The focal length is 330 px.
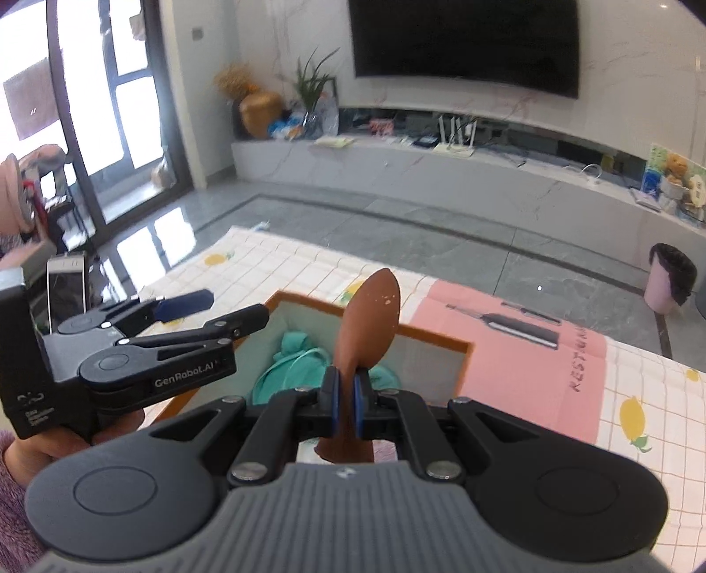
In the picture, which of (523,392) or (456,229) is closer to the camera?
(523,392)

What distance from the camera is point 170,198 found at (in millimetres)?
2187

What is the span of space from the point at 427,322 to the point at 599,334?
0.882 ft

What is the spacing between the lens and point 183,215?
1934 millimetres

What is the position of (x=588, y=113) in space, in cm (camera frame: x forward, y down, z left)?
(107.1, -87.2, -114.2)

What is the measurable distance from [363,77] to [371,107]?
21.6 cm

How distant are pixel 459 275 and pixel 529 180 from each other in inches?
23.72

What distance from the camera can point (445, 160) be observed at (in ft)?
4.75

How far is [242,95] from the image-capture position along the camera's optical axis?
1933 mm

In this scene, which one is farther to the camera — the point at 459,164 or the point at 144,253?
the point at 144,253

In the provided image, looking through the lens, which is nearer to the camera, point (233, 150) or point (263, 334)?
point (263, 334)

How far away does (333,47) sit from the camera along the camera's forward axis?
5.120 feet

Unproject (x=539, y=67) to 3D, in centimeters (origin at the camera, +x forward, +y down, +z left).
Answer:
(102.3, -103.0, -85.7)

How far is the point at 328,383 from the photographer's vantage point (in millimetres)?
124

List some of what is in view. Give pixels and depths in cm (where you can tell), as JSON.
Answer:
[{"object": "orange box", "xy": [459, 348], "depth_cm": 27.5}, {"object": "pink mat", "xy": [520, 352], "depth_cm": 38.5}, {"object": "fuzzy purple sleeve", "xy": [13, 506]}]

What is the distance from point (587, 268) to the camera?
115.1cm

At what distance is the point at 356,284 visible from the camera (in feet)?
1.72

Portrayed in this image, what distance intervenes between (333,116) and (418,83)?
1.935 ft
